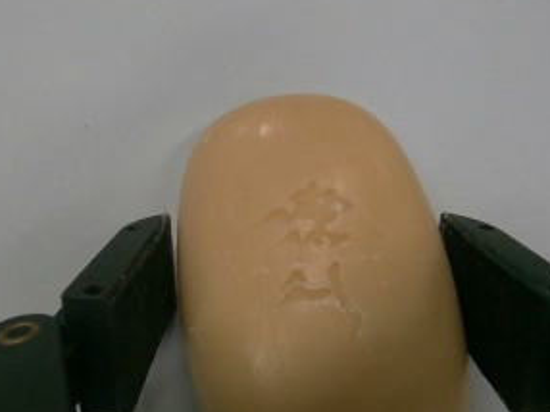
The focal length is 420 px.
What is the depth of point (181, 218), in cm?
8.5
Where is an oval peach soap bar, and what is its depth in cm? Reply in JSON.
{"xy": [325, 339], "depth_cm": 6.8}
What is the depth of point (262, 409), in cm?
6.6
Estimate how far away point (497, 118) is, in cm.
12.4
